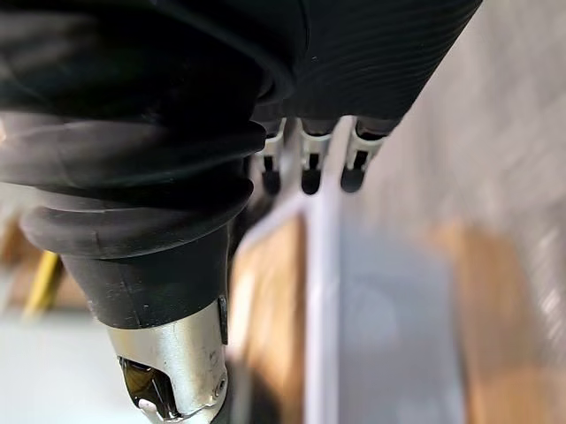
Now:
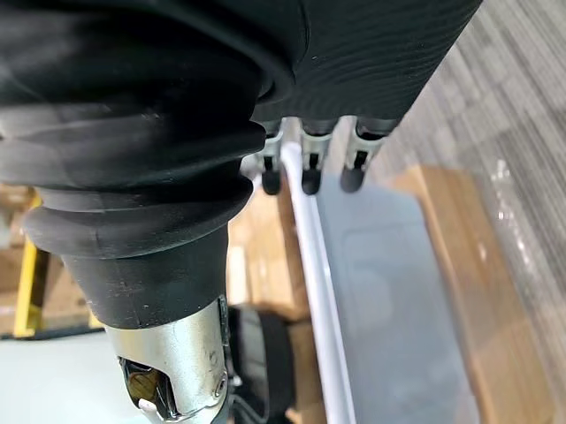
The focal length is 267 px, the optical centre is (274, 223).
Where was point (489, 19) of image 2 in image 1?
hidden
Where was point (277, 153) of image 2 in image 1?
on the gripper
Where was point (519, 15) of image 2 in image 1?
hidden
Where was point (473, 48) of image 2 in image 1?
hidden
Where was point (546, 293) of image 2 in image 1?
[467, 307]
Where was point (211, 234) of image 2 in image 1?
on the gripper
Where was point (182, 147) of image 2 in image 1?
on the gripper
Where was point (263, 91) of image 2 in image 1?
on the gripper
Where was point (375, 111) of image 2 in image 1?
on the gripper
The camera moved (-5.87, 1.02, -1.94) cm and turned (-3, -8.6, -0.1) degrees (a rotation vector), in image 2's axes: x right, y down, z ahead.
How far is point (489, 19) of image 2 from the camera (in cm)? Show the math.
Match in image 1: hidden, so can't triangulate
Estimated depth ≈ 69.5 cm
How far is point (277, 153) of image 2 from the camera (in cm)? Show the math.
Match in image 1: it moves with the camera, so can't triangulate
Estimated depth ≈ 14.7 cm
